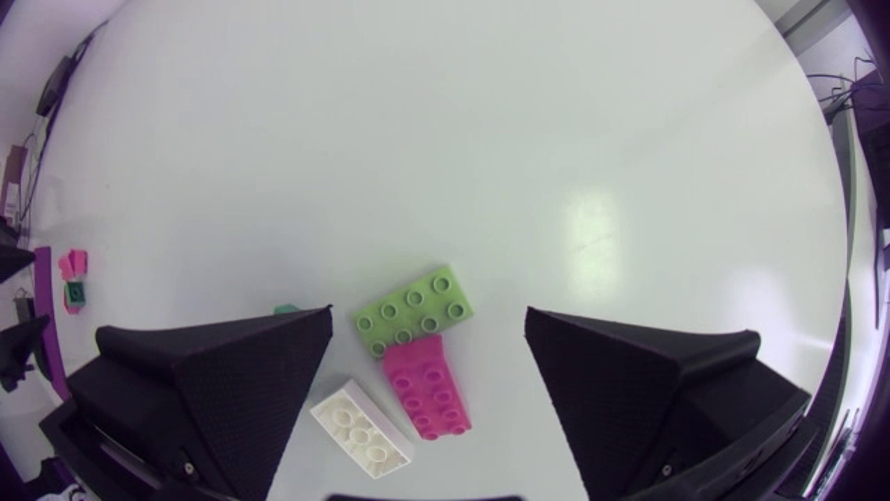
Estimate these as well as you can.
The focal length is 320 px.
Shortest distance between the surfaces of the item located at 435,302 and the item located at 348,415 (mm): 22 millimetres
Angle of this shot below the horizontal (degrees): 87°
